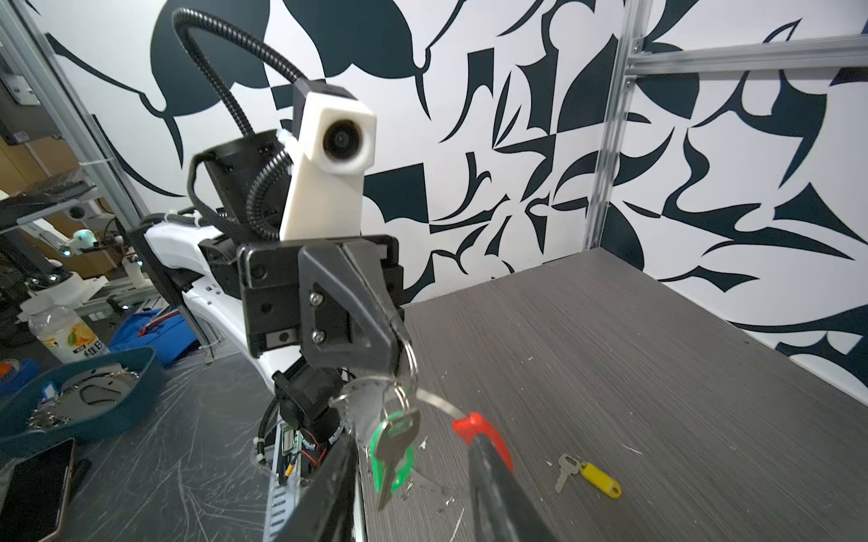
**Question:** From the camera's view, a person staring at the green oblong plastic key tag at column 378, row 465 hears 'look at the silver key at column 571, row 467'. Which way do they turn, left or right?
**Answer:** right

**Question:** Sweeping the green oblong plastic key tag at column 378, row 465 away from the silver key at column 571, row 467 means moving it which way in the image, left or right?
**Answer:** left

